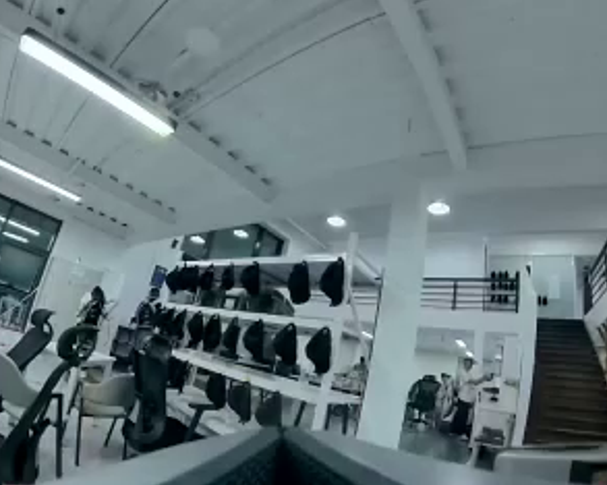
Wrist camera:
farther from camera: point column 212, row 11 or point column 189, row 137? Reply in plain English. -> Of the pair point column 212, row 11 and point column 189, row 137, the one farther out is point column 189, row 137.
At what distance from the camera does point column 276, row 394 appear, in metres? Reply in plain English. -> The z-distance from the camera to point column 276, row 394 is 1.68 meters.
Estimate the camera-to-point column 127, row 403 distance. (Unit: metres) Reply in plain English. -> The camera is separated from point column 127, row 403 by 1.95 meters.
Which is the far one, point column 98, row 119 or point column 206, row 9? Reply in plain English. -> Of point column 98, row 119 and point column 206, row 9, the one sitting further away is point column 98, row 119.
